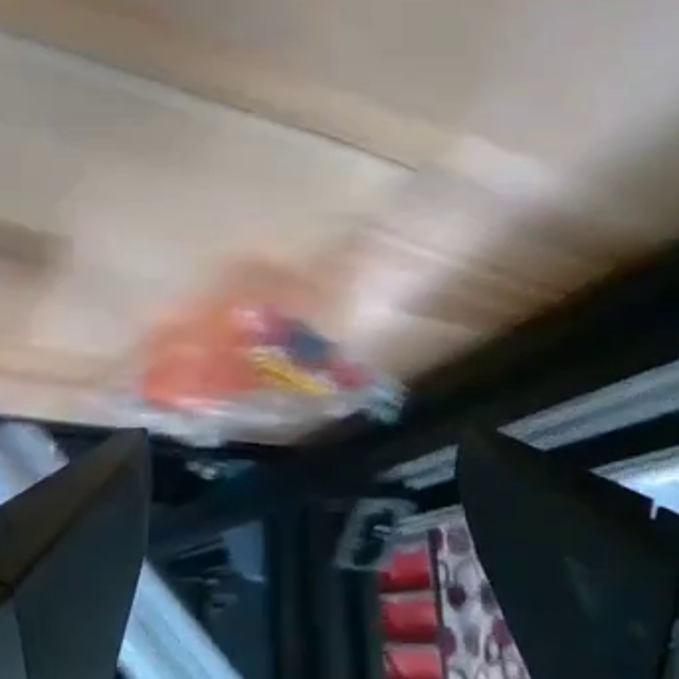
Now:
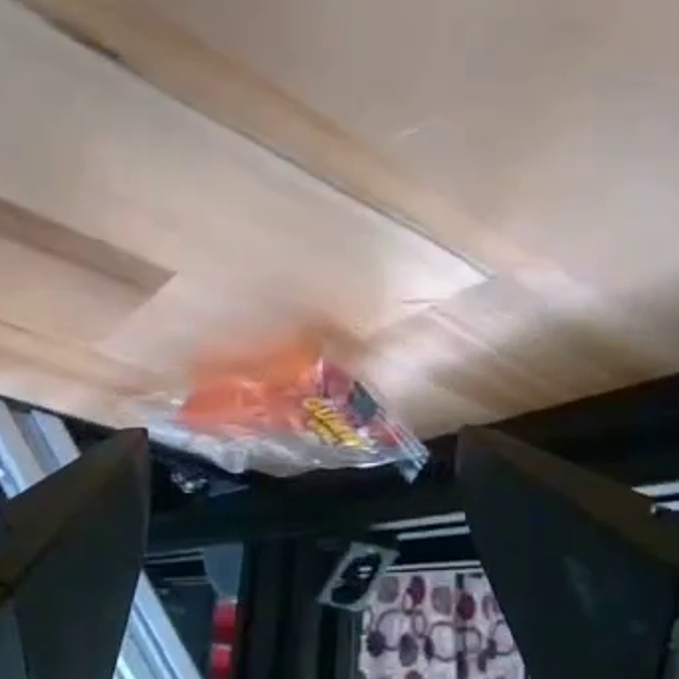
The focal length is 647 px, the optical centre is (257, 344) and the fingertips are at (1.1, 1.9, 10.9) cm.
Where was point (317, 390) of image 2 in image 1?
[260, 338]
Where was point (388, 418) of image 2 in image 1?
[348, 357]
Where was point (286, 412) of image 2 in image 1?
[233, 369]
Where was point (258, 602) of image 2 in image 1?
[282, 579]
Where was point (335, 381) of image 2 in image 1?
[276, 323]
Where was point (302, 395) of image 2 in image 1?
[245, 347]
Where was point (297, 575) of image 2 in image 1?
[312, 543]
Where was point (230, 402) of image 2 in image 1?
[180, 370]
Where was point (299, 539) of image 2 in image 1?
[310, 506]
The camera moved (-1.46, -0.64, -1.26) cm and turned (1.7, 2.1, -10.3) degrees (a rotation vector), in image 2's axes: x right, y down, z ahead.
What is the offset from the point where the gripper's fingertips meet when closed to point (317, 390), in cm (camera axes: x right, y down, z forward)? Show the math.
Same point in image 1: (260, 338)
Lens distortion: small
Without the rotation = (260, 338) rotated by (-1.7, -2.1, 10.3) degrees = (236, 356)
Disparity in x = 236 - 317 = -81 px
Pixels from centre = 236 - 257 = -21 px
Depth = (focal length * move right - pixels from centre * move ahead) / disparity = (647 * (-1.46) - (-21) * (-1.26)) / (-81) = (-944.62 - 26.46) / (-81) = -971.08 / (-81) = 12.0 cm
Right of the camera = (x - centre x) * depth / focal length = (317 - 257) * 12.0 / 647 = 1.1 cm
Down from the camera = (y - centre y) * depth / focal length = (390 - 344) * 12.0 / 647 = 0.9 cm
From the fingertips = (right, down, depth) - fingertips = (1.1, 0.9, 12.0) - (1.1, 1.9, 10.9) = (0.0, -1.0, 1.1) cm
Is that point where the fingertips would close? maybe
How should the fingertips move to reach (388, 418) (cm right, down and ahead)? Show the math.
Same point in image 1: (348, 357)
Lens distortion: small
Without the rotation = (348, 357) rotated by (-1.7, -2.1, 10.3) degrees = (319, 390)
Disparity in x = 319 - 388 = -69 px
Pixels from centre = 319 - 257 = 62 px
Depth = (focal length * move right - pixels from centre * move ahead) / disparity = (647 * (-1.46) - 62 * (-1.26)) / (-69) = (-944.62 - (-78.12)) / (-69) = -866.5 / (-69) = 12.6 cm
Right of the camera = (x - centre x) * depth / focal length = (388 - 257) * 12.6 / 647 = 2.6 cm
Down from the camera = (y - centre y) * depth / focal length = (418 - 344) * 12.6 / 647 = 1.4 cm
From the fingertips = (right, down, depth) - fingertips = (2.6, 1.4, 12.6) - (1.1, 1.9, 10.9) = (1.5, -0.5, 1.7) cm
Is that point where the fingertips would close? no
